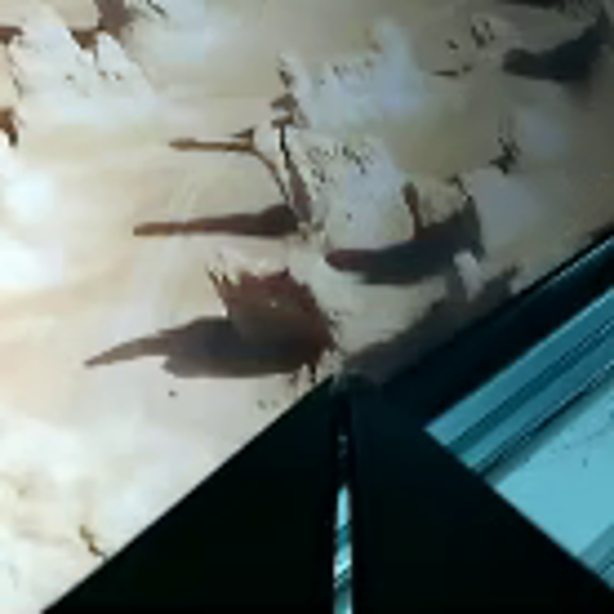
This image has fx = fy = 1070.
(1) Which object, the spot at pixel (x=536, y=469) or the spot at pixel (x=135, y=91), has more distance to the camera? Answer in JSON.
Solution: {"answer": "spot at pixel (x=536, y=469)"}
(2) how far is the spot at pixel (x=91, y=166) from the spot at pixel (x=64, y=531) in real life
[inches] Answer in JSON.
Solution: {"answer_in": 5.6}
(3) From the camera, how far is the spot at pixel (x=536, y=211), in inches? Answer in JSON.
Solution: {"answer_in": 21.5}
